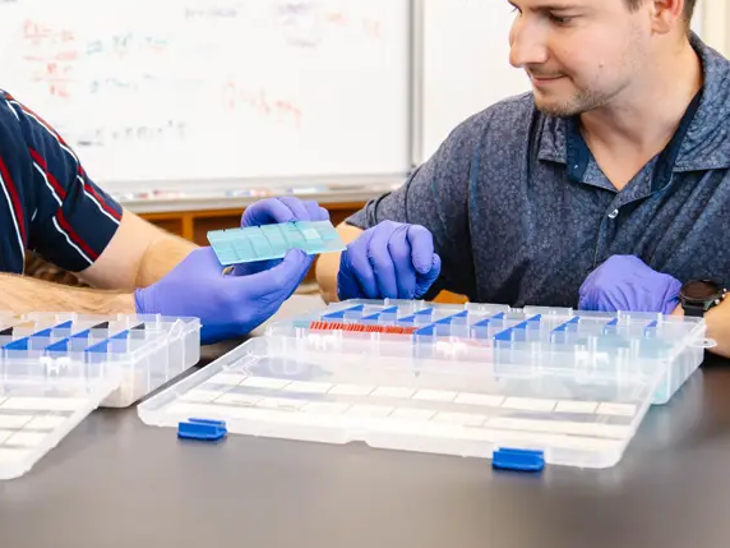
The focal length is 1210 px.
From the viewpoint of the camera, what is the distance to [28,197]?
1705mm

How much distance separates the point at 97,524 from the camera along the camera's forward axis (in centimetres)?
68

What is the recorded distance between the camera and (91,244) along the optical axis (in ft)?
5.80

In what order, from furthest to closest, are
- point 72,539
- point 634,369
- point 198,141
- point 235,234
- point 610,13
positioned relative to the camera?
point 198,141 > point 610,13 > point 235,234 > point 634,369 > point 72,539

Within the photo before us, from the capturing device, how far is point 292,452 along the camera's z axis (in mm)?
817

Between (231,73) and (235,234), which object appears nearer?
(235,234)

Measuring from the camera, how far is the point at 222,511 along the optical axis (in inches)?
27.6

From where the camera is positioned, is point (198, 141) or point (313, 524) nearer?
point (313, 524)

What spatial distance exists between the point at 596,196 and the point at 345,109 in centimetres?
231

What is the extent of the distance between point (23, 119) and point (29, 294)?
0.45 meters

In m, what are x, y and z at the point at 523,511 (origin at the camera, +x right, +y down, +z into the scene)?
(0.09, 0.13, 0.70)

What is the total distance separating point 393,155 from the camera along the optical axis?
402cm

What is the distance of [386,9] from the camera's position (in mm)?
3918

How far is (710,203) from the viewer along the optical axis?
4.88 feet

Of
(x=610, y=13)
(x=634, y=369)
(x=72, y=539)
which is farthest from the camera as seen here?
(x=610, y=13)

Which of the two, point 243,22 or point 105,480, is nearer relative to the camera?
point 105,480

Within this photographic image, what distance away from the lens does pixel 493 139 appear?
1703 mm

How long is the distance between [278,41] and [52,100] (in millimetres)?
811

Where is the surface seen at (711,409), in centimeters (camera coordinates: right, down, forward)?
(27, 10, 97)

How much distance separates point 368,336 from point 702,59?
764mm

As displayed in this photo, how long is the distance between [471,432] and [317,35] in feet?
9.82

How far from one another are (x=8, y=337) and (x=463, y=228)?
90cm

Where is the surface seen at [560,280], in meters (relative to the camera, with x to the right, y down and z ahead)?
(0.25, 0.01, 1.58)
